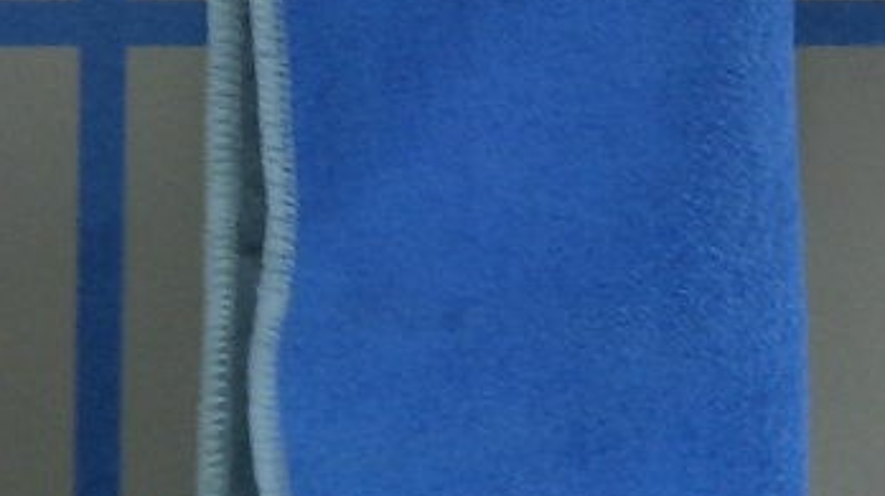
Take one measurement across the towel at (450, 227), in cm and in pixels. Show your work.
Physical size ~ 12.3 cm
Edges: (207, 227), (799, 227)
Size in pixels = 799 - 207 = 592 px
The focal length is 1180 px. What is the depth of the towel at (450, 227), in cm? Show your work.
Depth = focal length * physical size / size in pixels = 1180 * 12.3 / 592 = 24.5 cm
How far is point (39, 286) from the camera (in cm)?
25.4
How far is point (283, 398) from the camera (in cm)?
23.8
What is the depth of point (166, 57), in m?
0.253
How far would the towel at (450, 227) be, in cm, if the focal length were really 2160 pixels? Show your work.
Depth = focal length * physical size / size in pixels = 2160 * 12.3 / 592 = 44.9 cm
